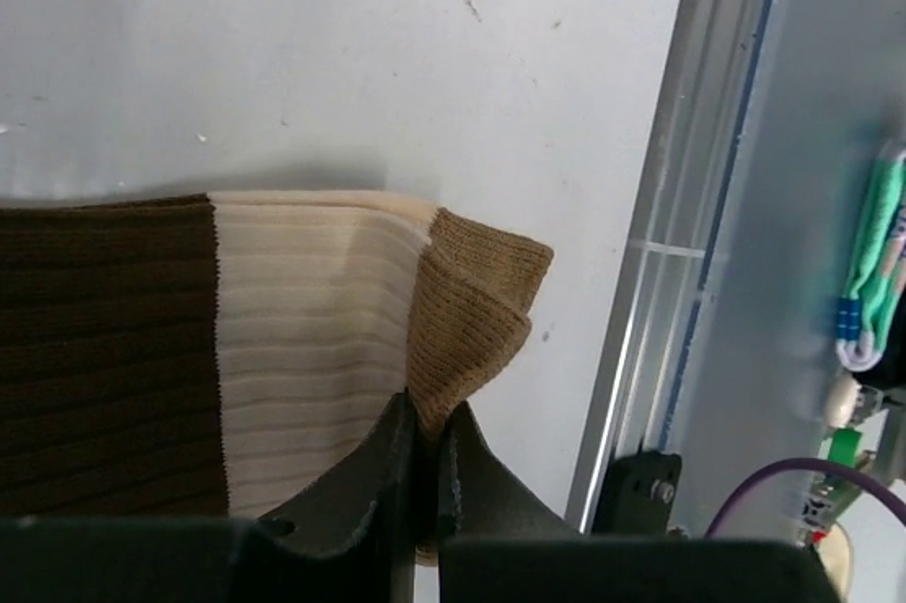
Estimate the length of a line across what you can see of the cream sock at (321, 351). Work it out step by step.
Actual span ≈ 4.0 cm
Opposite edges: (216, 355), (405, 348)
Span in pixels = √((405 − 216)² + (355 − 348)²) = 189 px
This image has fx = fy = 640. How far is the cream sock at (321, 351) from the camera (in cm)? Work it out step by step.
Depth = focal length × actual span / span in pixels = 640 × 4.0 / 189 = 13.5 cm
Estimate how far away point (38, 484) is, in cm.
11.1
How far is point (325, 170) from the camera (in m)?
0.150
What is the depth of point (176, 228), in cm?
12.1
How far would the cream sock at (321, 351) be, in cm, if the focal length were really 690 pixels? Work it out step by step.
Depth = focal length × actual span / span in pixels = 690 × 4.0 / 189 = 14.6 cm
